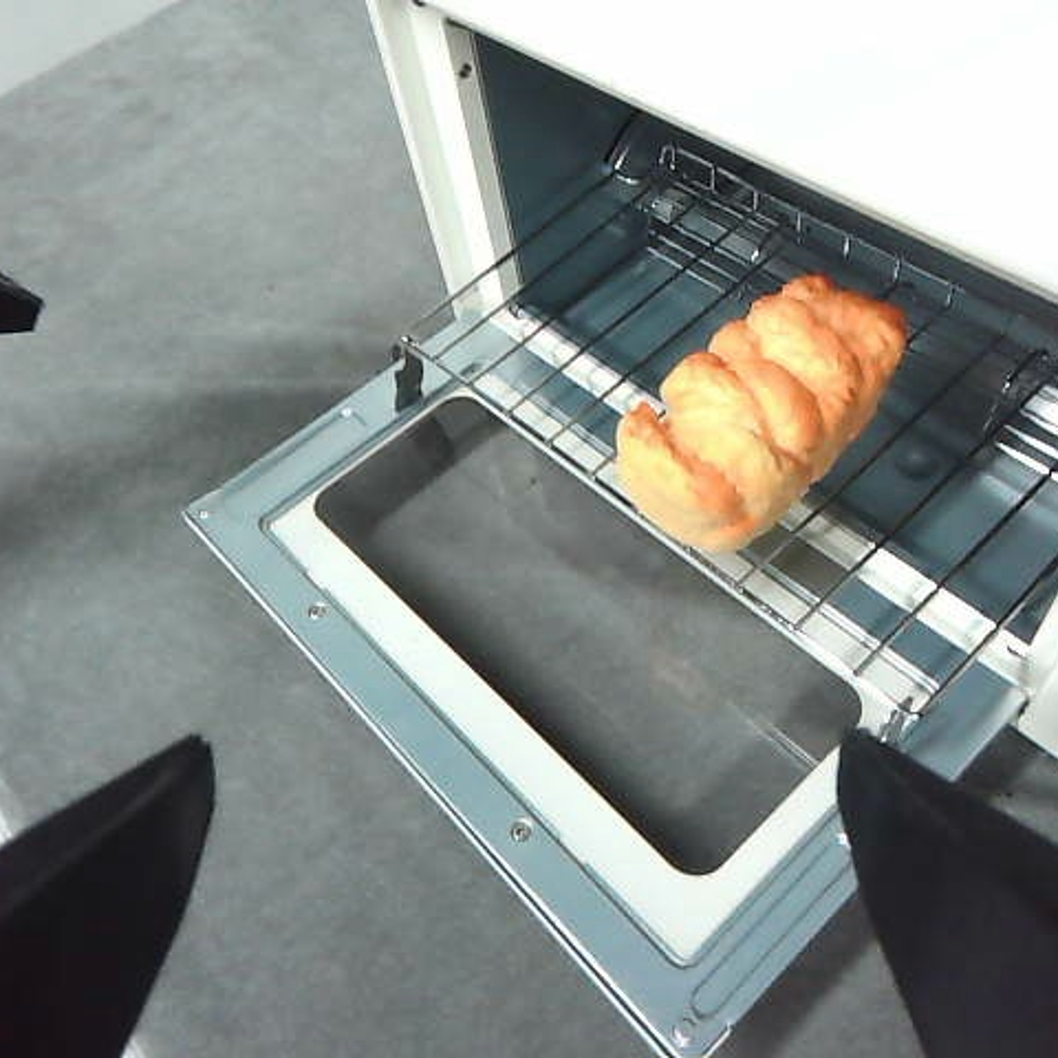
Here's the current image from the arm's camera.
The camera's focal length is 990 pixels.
Is the bread @ (768, 406) less than 20 millimetres wide from edge to edge? Yes or no?
Answer: no
camera frame: the location of the bread @ (768, 406) relative to the oven @ (622, 704), as left/right, up/down, forward/back distances? (Unit: mm)
Answer: right by 40 millimetres, then up by 110 millimetres, then back by 73 millimetres
